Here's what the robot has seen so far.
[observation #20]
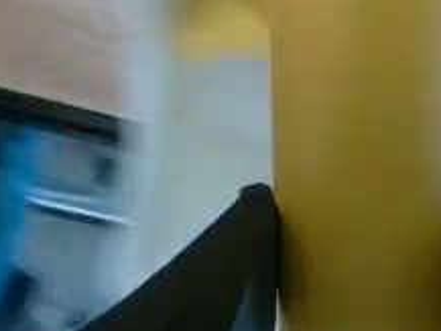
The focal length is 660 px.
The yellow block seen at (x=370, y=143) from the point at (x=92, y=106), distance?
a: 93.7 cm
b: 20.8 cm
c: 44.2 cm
b: 20.8 cm
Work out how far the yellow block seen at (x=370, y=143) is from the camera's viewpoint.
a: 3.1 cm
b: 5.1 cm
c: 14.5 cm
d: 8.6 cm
d: 8.6 cm
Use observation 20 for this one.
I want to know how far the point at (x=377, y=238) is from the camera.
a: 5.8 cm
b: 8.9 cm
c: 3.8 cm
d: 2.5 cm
b: 8.9 cm
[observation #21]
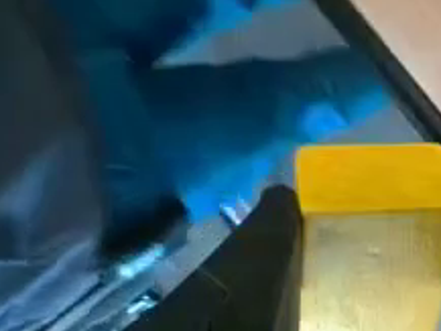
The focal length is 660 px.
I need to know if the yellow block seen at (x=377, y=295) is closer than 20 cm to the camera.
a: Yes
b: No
a: Yes
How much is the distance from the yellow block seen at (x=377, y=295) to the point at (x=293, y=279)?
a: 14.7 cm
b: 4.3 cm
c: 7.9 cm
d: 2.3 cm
d: 2.3 cm
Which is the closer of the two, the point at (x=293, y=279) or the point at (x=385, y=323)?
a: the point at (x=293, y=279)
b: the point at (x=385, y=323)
a: the point at (x=293, y=279)
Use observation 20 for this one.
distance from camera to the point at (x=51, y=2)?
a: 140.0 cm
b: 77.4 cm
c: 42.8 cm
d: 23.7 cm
d: 23.7 cm
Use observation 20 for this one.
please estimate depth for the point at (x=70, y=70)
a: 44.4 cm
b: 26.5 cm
b: 26.5 cm
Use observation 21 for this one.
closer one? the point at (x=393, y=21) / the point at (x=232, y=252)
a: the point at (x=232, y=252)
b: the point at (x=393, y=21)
a: the point at (x=232, y=252)
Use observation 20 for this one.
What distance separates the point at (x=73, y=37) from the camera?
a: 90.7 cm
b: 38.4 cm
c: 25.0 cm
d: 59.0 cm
c: 25.0 cm
